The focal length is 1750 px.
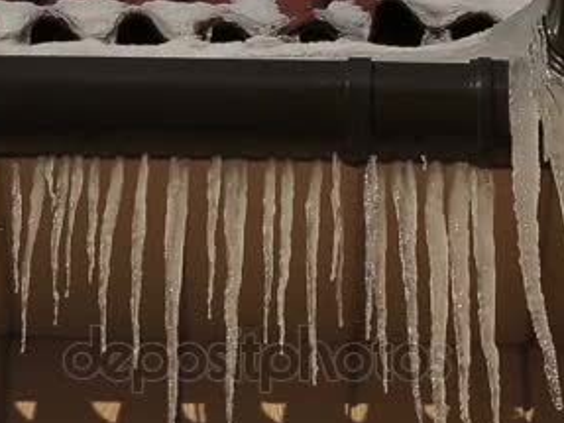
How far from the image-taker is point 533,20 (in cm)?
254

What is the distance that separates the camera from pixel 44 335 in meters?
3.27

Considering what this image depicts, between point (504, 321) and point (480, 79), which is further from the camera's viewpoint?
point (504, 321)

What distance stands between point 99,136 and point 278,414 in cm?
85

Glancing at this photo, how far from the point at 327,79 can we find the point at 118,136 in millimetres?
314

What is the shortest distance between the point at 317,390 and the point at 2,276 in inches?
24.0

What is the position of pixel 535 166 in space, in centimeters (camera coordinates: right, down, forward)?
(37, -7, 257)

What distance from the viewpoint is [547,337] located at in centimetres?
269

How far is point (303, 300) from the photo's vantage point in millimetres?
3177

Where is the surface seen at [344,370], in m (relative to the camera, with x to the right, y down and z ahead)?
(0.12, 0.29, 3.24)

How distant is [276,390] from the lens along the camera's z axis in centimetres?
324

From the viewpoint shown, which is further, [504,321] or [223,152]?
[504,321]

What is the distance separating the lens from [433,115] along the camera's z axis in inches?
99.5

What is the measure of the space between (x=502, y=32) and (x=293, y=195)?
0.43m

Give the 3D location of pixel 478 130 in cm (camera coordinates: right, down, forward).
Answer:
(28, -12, 255)

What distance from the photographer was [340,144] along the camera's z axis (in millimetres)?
2548

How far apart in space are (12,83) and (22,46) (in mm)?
129

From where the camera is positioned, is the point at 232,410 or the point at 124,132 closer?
the point at 124,132

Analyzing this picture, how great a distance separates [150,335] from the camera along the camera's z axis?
3.25 meters

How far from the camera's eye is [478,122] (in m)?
2.54

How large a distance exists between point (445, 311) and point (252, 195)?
1.18ft
